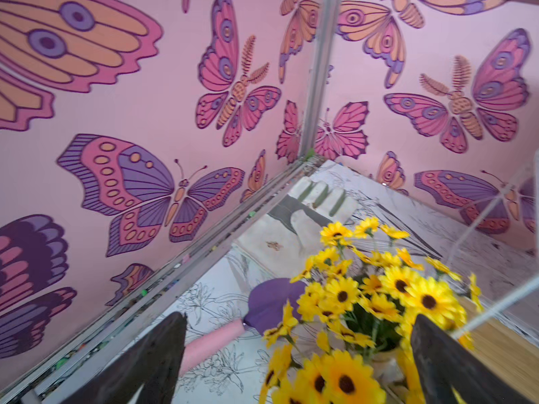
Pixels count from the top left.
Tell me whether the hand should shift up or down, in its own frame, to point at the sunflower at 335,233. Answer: down
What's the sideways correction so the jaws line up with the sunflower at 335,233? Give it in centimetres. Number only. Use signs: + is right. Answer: 4.4
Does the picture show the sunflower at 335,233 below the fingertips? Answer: Nope.
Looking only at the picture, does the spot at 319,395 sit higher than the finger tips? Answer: Nope.
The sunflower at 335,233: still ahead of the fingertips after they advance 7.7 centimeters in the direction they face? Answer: Yep.
